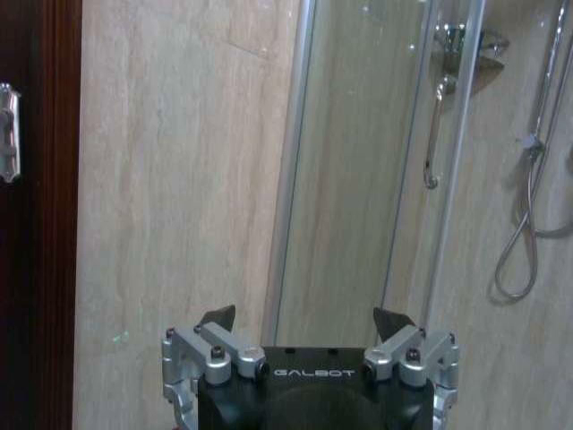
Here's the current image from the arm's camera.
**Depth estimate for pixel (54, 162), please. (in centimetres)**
57.0 centimetres.

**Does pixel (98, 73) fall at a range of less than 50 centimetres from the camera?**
No.

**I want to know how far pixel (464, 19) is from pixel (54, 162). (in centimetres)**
80.9 centimetres.

